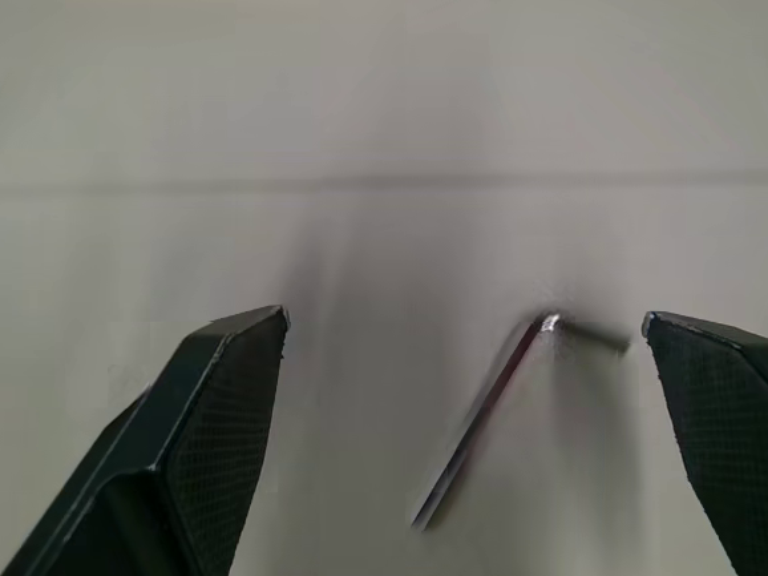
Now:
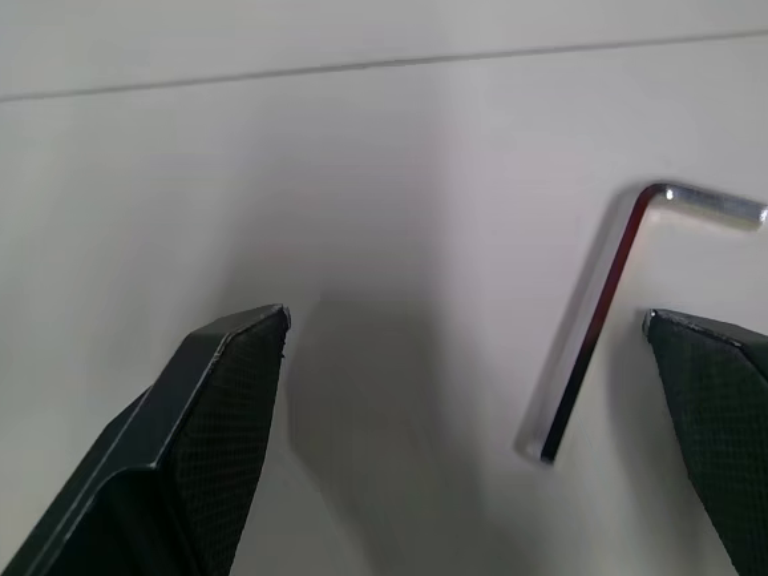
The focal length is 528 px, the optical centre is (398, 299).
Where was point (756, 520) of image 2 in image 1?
on the gripper
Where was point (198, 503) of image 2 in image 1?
on the gripper
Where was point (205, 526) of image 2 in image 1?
on the gripper
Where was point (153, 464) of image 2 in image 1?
on the gripper
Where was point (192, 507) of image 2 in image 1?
on the gripper
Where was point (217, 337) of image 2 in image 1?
on the gripper
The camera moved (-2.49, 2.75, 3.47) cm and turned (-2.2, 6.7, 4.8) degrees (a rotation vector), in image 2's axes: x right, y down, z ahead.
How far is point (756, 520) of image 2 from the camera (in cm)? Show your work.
Same point in image 1: it moves with the camera, so can't triangulate
Depth by eye ≈ 6.9 cm
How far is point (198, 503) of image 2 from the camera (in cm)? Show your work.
Same point in image 1: it moves with the camera, so can't triangulate
Depth by eye ≈ 6.3 cm
